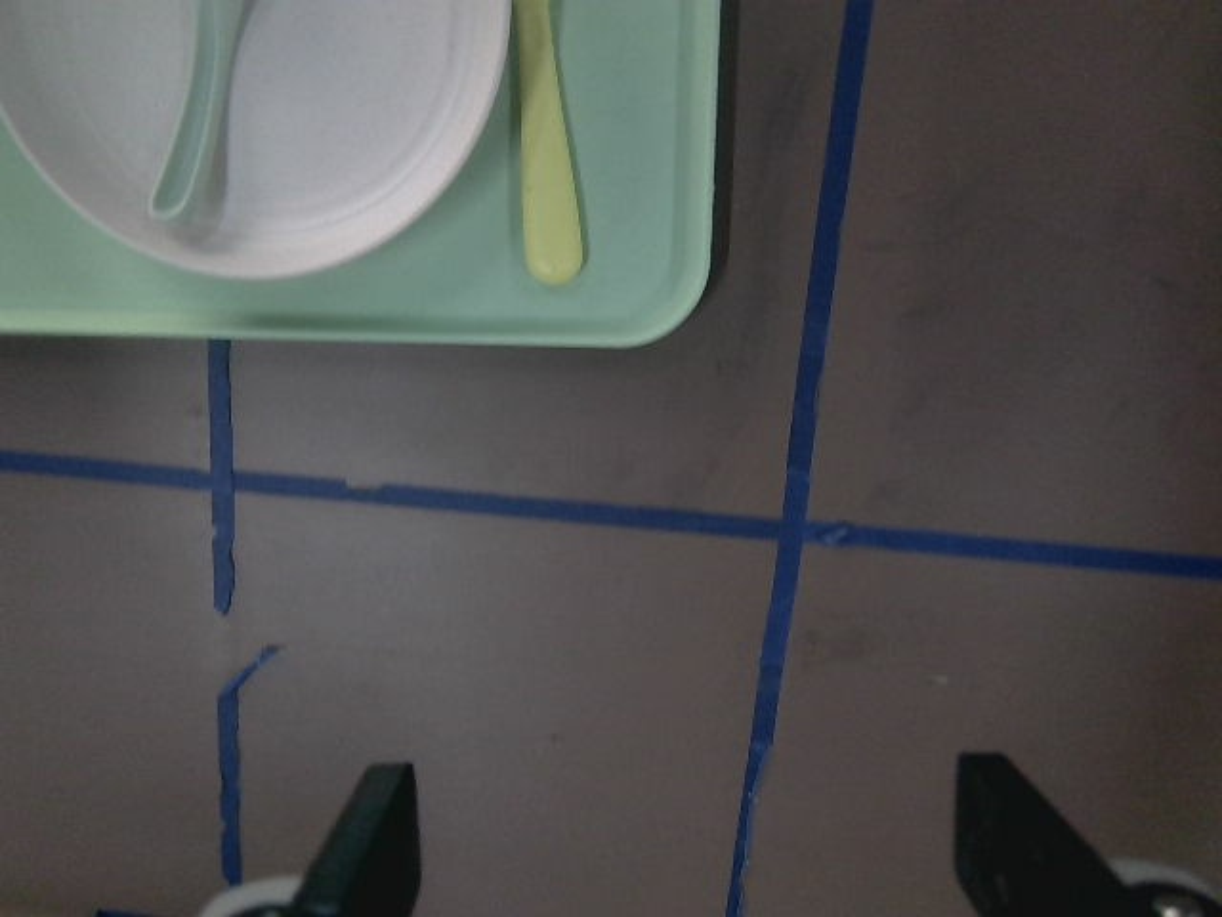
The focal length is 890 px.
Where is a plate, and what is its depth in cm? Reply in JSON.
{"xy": [363, 96], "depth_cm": 33.5}
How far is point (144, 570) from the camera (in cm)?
39.4
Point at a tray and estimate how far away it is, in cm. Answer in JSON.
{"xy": [451, 281], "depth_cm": 35.2}
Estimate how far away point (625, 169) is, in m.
0.34
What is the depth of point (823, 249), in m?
0.34
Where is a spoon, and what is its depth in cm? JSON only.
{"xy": [180, 182], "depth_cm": 35.0}
